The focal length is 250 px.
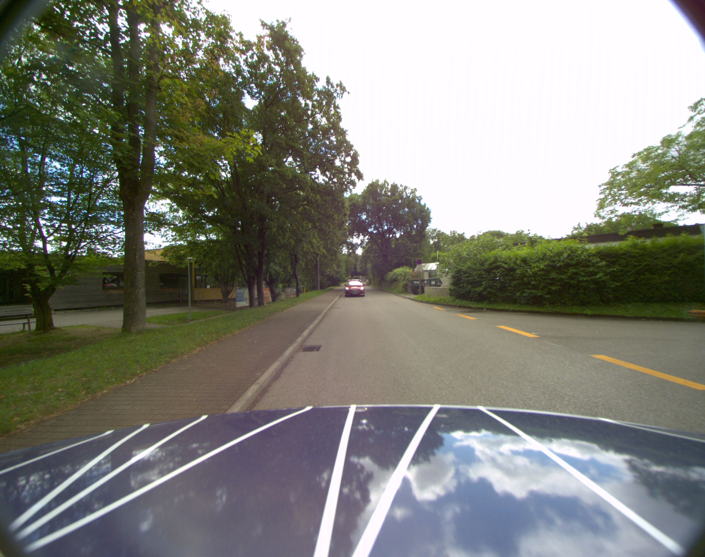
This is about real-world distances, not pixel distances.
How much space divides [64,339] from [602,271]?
72.2 ft

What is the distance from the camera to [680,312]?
8444 millimetres

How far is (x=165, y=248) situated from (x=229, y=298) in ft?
39.7

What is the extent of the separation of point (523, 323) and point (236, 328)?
9.64m

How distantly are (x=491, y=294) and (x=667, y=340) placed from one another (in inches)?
254

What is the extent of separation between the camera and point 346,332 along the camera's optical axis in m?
7.97

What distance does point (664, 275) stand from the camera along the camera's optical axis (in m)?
8.76

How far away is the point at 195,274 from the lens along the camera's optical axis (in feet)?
85.9

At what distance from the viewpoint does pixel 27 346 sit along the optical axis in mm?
9397

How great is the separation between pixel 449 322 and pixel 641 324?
5.88 meters

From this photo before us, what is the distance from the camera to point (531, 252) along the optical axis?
430 inches

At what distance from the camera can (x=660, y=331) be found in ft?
22.8

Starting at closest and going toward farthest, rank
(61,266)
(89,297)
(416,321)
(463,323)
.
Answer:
(463,323) → (416,321) → (61,266) → (89,297)

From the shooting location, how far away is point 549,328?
773 centimetres

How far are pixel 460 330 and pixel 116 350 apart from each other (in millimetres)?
8821

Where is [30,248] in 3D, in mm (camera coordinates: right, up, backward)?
(-13335, 1327, -10202)

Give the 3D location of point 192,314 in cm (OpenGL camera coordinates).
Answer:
(-1172, -239, -1804)

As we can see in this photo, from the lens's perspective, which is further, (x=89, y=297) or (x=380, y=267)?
(x=380, y=267)

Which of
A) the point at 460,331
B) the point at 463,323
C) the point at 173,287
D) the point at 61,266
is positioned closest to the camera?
the point at 460,331

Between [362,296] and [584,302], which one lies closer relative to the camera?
[584,302]

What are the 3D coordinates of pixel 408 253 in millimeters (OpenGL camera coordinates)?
(9144, 4674, -41699)

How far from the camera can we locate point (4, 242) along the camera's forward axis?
9.91 meters

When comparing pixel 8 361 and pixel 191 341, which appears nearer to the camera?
pixel 191 341
